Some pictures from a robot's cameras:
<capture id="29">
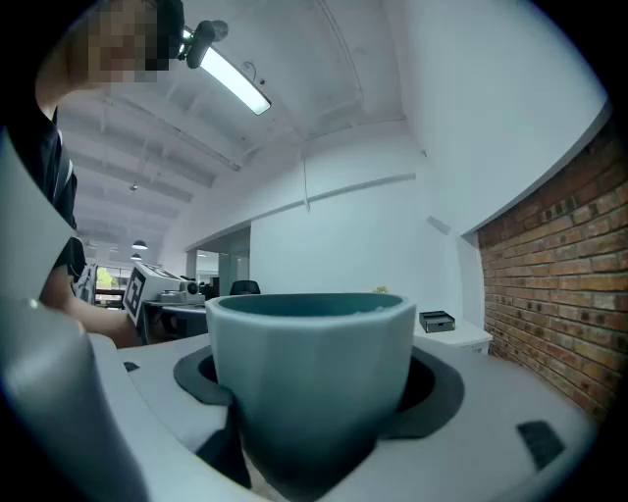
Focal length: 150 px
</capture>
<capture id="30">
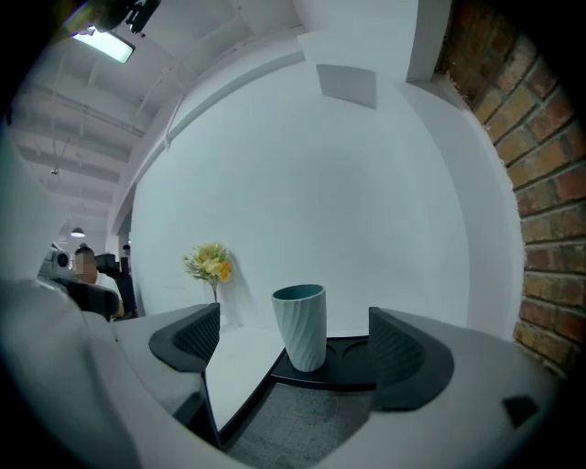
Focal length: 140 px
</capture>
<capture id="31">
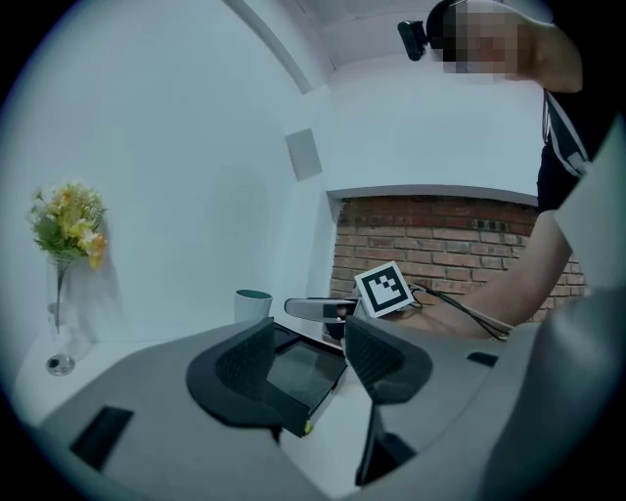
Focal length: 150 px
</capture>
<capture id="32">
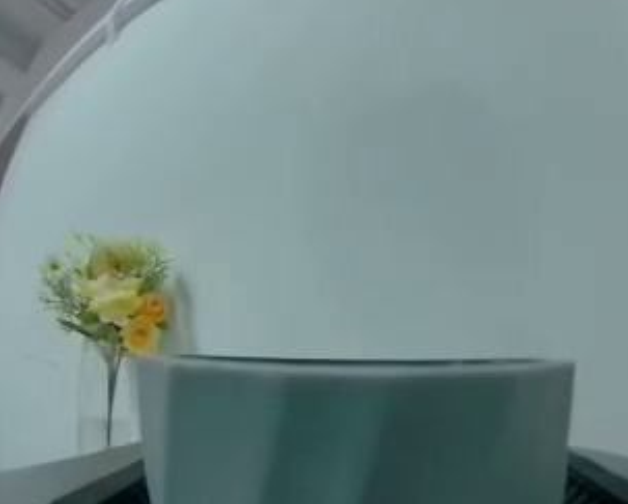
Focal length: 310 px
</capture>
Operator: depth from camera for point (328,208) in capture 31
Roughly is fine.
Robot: 2 feet
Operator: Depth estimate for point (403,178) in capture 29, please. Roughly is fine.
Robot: 4 feet
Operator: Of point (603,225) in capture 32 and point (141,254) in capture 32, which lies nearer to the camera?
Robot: point (603,225) in capture 32
